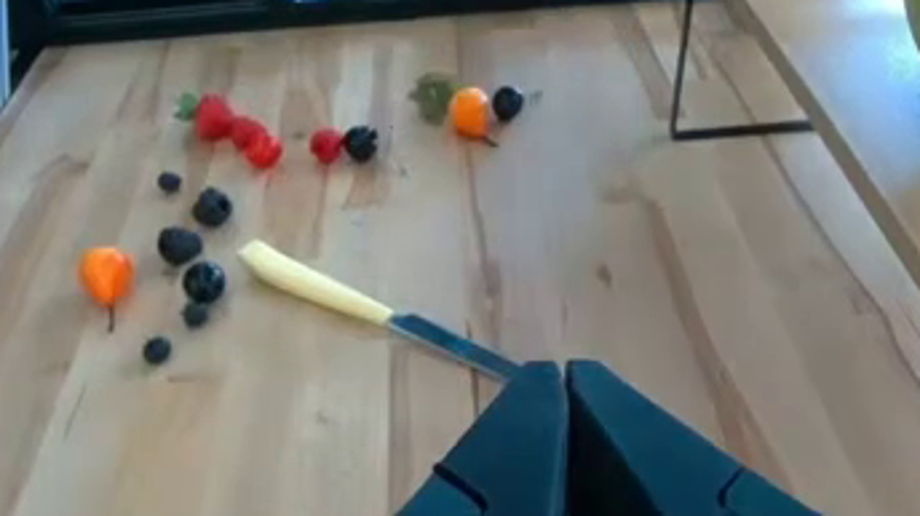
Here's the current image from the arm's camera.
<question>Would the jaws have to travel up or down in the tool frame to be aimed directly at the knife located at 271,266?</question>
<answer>down</answer>
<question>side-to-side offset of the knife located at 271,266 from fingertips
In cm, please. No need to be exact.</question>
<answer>left 14</answer>
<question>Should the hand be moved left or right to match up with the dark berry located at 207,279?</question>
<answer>left</answer>
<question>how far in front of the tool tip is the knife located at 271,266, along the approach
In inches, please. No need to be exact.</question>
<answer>15</answer>
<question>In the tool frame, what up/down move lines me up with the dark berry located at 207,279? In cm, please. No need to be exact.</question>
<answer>down 13</answer>
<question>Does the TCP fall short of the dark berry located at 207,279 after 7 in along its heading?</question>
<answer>yep</answer>
